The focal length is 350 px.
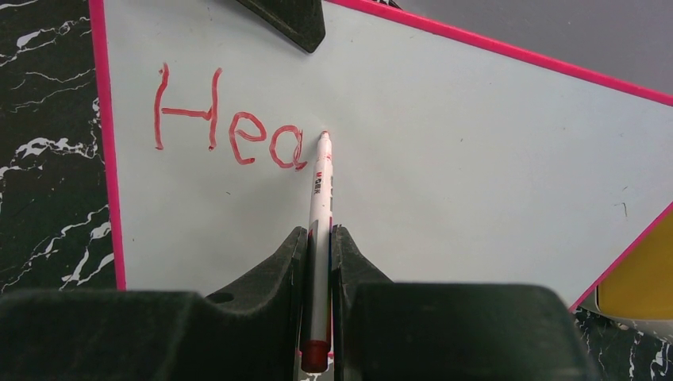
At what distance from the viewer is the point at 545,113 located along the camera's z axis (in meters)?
0.214

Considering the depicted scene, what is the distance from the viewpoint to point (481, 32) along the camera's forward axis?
1.761 feet

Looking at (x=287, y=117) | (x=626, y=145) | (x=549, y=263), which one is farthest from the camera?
(x=549, y=263)

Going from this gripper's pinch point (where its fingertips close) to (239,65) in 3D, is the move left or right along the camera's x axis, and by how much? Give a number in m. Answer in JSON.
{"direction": "left", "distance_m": 0.042}

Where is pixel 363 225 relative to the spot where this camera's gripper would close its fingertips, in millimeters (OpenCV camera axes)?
(27, 4, 95)

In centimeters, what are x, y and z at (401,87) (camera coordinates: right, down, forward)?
(3.6, -6.0, 19.3)

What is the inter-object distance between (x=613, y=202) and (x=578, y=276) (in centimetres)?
8.3

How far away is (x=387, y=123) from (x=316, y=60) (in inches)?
2.17

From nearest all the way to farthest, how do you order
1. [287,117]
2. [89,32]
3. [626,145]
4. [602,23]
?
1. [287,117]
2. [626,145]
3. [89,32]
4. [602,23]

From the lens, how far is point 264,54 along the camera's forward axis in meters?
0.174

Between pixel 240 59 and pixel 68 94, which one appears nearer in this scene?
pixel 240 59

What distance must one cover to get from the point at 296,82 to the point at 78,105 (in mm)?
306

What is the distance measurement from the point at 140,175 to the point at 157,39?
7.8 cm

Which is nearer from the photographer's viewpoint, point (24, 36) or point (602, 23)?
point (24, 36)

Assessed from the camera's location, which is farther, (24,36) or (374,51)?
(24,36)

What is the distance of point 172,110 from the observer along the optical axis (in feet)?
0.598

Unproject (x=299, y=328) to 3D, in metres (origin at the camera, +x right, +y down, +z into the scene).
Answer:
(-0.011, 0.041, 0.104)

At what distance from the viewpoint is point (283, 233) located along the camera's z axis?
239 millimetres

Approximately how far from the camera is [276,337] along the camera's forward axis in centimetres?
6.8

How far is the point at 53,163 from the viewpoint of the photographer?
1.094ft

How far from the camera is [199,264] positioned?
0.801 feet

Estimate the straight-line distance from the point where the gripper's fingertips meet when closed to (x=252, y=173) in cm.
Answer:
8.0

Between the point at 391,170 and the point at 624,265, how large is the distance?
31.2 centimetres

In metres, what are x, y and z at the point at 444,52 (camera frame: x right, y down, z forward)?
(0.058, -0.076, 0.185)

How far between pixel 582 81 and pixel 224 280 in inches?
10.73

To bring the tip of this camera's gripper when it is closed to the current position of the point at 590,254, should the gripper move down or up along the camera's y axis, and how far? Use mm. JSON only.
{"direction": "down", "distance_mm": 35}

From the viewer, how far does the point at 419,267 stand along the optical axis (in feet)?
0.910
